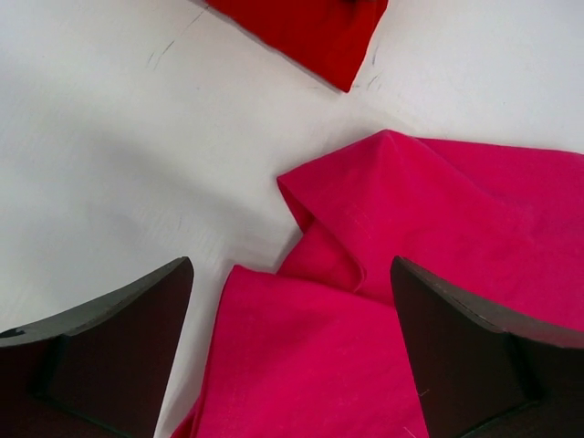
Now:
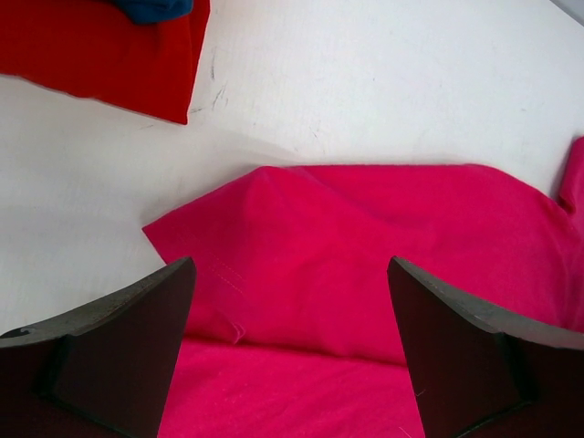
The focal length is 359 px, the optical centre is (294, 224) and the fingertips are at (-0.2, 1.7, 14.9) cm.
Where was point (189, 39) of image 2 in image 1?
[372, 22]
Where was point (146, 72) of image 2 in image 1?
[336, 37]
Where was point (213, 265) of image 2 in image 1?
[347, 209]
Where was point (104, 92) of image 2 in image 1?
[292, 47]
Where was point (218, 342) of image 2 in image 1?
[340, 288]
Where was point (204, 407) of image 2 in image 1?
[320, 354]
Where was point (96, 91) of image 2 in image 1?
[286, 44]
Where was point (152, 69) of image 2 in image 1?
[342, 36]
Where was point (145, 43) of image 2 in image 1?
[342, 17]
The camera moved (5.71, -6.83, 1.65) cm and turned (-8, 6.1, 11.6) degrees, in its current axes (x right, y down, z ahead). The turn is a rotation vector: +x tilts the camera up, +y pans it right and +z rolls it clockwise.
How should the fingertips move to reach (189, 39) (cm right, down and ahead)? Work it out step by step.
Match in image 1: (372, 22)
Lens distortion: small
Without the rotation = (372, 22) rotated by (8, -6.1, -11.6) degrees = (288, -56)
Shift in x = 288 - 189 = 99 px
Pixels from centre = 288 - 294 = -6 px
Depth = (focal length * move right - pixels from centre * move ahead) / shift = (359 * 5.71 - (-6) * 1.65) / 99 = (2049.89 - (-9.9)) / 99 = 2059.79 / 99 = 20.8 cm
Right of the camera = (x - centre x) * depth / focal length = (189 - 294) * 20.8 / 359 = -6.1 cm
Down from the camera = (y - centre y) * depth / focal length = (39 - 224) * 20.8 / 359 = -10.7 cm
Offset = (right, down, depth) - fingertips = (-6.1, -10.7, 20.8) - (-0.2, 1.7, 14.9) = (-5.9, -12.4, 5.9) cm
Is that point where the fingertips would close? no
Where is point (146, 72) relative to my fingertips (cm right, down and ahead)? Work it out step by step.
Match in image 1: (336, 37)
Lens distortion: small
Without the rotation = (336, 37) rotated by (8, -6.1, -11.6) degrees = (253, -33)
Shift in x = 253 - 146 = 107 px
Pixels from centre = 253 - 294 = -41 px
Depth = (focal length * move right - pixels from centre * move ahead) / shift = (359 * 5.71 - (-41) * 1.65) / 107 = (2049.89 - (-67.65)) / 107 = 2117.54 / 107 = 19.8 cm
Right of the camera ~ -8.3 cm
Down from the camera ~ -8.5 cm
Offset = (right, down, depth) - fingertips = (-8.3, -8.5, 19.8) - (-0.2, 1.7, 14.9) = (-8.1, -10.2, 4.9) cm
Is that point where the fingertips would close? no
